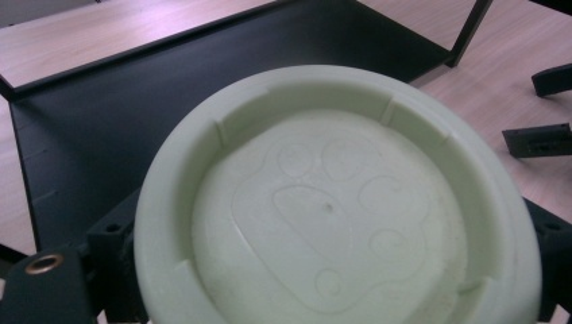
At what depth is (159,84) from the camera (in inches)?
11.01

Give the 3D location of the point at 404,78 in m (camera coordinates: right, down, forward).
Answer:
(0.115, -0.081, 0.285)

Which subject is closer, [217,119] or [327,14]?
[217,119]

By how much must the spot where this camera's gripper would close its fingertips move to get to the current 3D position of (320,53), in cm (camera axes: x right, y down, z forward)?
(2.7, -12.3, 19.7)

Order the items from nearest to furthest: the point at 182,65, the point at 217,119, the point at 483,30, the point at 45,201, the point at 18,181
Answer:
the point at 217,119
the point at 45,201
the point at 18,181
the point at 182,65
the point at 483,30

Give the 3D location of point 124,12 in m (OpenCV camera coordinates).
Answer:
(-0.216, -0.200, 0.388)

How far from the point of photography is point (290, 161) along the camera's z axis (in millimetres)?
82

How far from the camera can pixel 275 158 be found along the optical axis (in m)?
0.083

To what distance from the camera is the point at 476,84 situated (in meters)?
0.296

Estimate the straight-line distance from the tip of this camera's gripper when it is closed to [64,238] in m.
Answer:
0.177

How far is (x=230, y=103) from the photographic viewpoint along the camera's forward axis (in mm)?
83

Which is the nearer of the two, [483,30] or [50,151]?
[50,151]

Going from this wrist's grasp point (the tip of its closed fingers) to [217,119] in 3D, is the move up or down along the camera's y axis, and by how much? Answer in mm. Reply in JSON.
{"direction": "up", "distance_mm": 19}

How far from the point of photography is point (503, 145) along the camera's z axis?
0.247 metres

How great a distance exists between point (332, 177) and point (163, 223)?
43 millimetres

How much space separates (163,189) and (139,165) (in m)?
0.177

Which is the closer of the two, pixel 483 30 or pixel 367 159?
pixel 367 159

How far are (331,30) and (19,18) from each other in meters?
1.441

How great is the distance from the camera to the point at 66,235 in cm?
19.0

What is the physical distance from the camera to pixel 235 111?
0.082 m

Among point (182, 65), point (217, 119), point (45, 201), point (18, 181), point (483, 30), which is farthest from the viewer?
point (483, 30)

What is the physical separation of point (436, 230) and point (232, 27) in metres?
0.334

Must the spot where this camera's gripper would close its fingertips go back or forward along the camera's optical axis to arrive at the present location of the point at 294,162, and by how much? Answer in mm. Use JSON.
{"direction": "back", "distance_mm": 32}

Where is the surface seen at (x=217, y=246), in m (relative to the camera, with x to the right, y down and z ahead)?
(-0.016, 0.020, 0.069)

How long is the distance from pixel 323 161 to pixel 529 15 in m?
0.466

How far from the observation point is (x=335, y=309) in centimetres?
6.1

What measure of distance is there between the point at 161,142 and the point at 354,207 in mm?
202
